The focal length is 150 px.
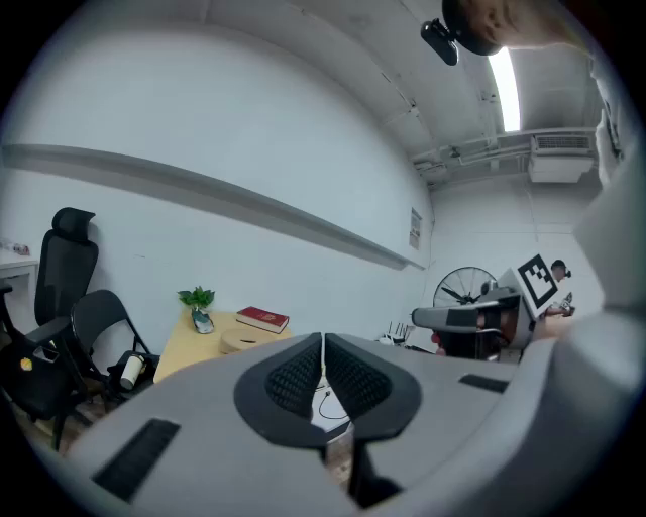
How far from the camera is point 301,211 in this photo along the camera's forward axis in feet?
3.44

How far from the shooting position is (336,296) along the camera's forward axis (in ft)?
4.72

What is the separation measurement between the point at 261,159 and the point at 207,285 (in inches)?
34.20

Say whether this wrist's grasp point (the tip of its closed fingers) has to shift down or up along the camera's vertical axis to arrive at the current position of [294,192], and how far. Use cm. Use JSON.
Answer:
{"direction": "up", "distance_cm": 50.2}

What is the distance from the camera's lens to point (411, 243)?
208.8 centimetres

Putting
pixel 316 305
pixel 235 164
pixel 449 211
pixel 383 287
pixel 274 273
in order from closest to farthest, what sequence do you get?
pixel 235 164
pixel 274 273
pixel 316 305
pixel 383 287
pixel 449 211

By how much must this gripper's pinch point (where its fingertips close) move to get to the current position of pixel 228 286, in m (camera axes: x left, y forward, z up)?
(0.626, 0.784, -0.129)

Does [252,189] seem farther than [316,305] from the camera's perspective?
No

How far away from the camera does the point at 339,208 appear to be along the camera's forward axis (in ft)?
4.00

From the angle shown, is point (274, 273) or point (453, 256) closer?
point (274, 273)

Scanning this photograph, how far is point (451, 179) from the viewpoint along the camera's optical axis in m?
2.28

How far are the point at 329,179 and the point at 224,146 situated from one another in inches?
30.93

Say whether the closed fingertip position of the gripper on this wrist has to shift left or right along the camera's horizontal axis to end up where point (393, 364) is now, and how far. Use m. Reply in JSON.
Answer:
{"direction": "right", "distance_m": 0.027}

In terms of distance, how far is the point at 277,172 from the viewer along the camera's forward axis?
2.939 feet

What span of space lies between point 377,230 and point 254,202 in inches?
46.38

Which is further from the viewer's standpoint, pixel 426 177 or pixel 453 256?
pixel 426 177

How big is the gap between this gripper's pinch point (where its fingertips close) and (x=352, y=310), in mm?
1586

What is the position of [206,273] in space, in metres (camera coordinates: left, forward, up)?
(0.729, 0.812, -0.092)

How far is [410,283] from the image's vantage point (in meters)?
2.42

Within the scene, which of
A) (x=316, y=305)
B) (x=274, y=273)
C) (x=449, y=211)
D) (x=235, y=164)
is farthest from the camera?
(x=449, y=211)

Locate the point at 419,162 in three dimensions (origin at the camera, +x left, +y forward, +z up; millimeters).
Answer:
(-1707, 2186, 1718)

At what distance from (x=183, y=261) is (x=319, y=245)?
100.5 centimetres

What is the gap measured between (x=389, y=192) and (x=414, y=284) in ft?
5.73

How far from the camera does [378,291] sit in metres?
1.84

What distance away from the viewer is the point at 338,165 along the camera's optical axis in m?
1.20

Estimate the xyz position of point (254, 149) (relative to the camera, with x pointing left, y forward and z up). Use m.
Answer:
(0.433, 0.796, 0.686)

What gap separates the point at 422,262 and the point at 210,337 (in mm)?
2867
